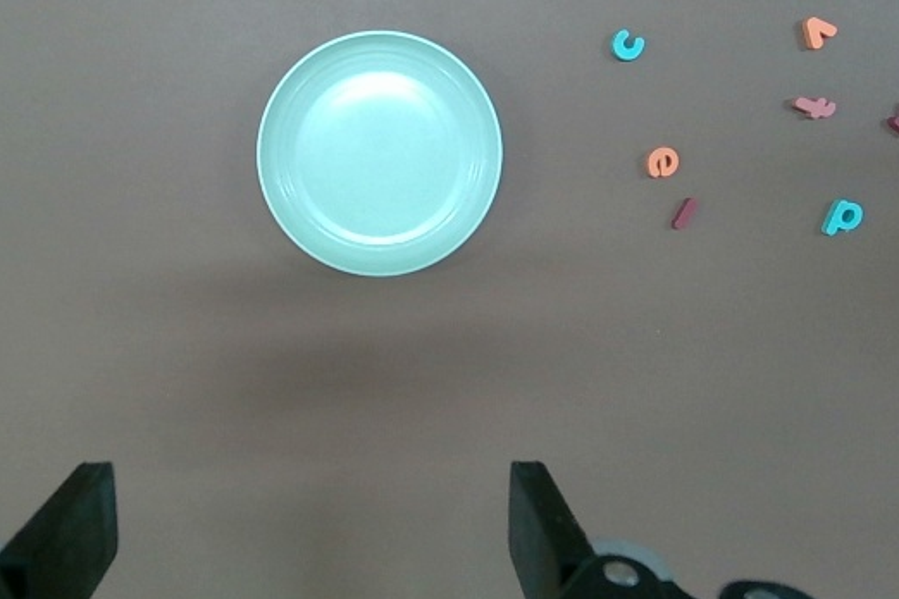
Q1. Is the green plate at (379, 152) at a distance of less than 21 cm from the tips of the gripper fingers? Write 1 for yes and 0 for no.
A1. 0

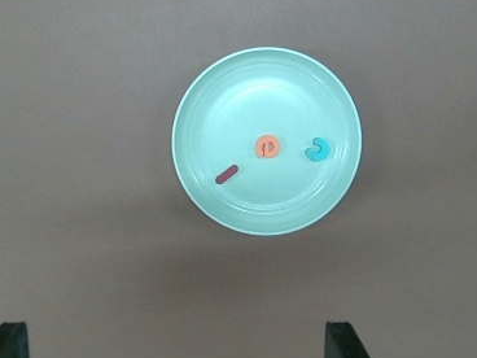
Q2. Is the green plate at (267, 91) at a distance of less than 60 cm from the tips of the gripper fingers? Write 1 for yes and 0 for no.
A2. 1

